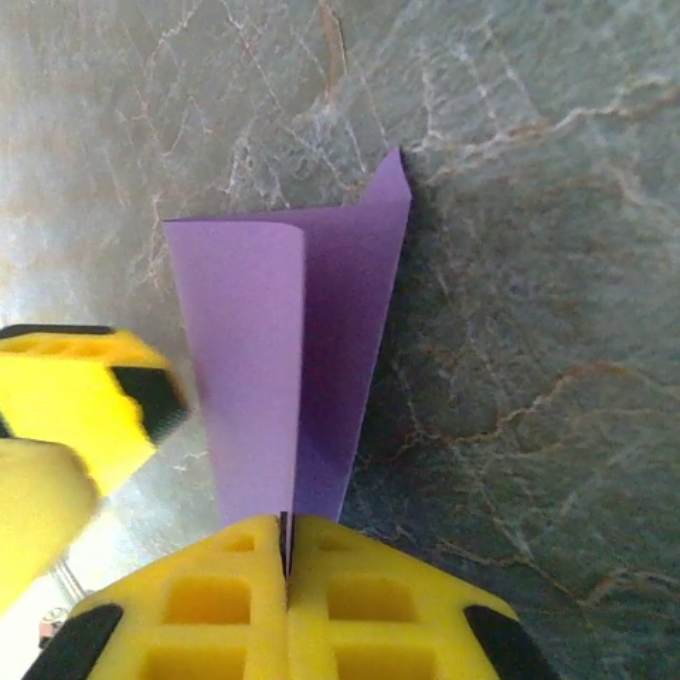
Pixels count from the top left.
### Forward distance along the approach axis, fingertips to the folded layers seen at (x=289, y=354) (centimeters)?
The folded layers seen at (x=289, y=354) is 2.3 centimeters ahead.

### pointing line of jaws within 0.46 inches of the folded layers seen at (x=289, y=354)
no

